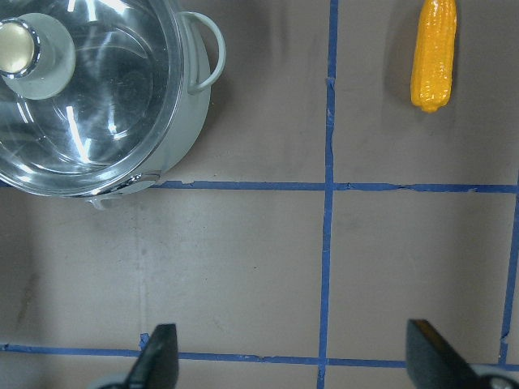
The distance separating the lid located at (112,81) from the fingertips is 35 cm.
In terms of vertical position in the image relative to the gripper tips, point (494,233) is further up.
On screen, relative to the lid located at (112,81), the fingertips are lower.
